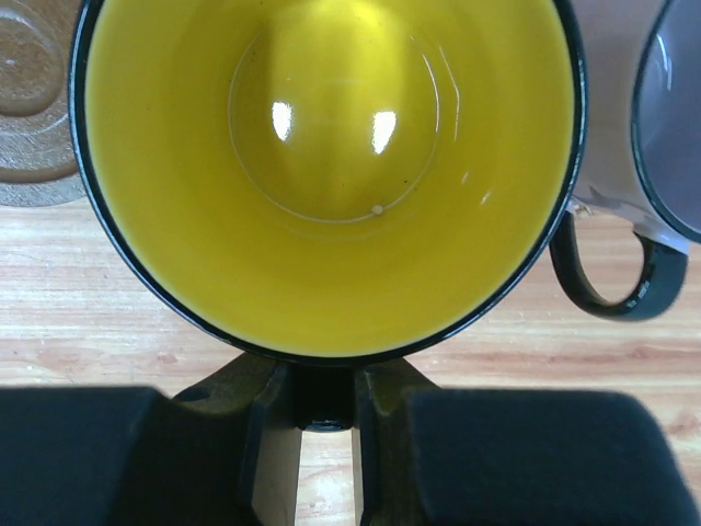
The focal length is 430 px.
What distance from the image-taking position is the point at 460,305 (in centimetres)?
8.6

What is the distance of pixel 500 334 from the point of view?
0.230 metres

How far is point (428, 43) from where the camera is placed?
0.119 m

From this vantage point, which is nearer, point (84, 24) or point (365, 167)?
point (84, 24)

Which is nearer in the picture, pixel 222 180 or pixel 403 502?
pixel 403 502

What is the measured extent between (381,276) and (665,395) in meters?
0.256

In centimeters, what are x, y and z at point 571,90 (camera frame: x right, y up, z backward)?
(4.1, 3.1, -7.7)

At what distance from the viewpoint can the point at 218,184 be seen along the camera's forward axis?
113mm

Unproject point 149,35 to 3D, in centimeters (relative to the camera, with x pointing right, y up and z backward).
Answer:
(-3.9, 4.4, -8.3)

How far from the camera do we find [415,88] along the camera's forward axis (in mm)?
128

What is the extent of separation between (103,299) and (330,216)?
127 mm

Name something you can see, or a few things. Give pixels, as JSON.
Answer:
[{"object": "grey-purple cup", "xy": [668, 121]}]

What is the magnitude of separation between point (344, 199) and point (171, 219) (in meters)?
0.060

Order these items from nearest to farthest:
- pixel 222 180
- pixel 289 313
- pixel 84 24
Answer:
pixel 84 24 < pixel 289 313 < pixel 222 180

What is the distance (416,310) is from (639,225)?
0.087 m

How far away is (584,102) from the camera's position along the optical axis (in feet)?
0.249

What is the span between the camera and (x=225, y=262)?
9.6cm

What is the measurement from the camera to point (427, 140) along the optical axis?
0.130 meters
